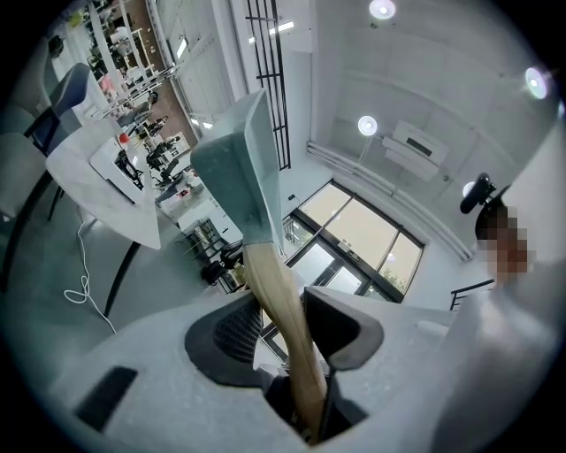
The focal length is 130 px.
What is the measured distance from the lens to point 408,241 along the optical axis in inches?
180.97

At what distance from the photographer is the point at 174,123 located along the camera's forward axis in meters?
3.17

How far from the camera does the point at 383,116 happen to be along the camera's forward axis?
2.58 metres
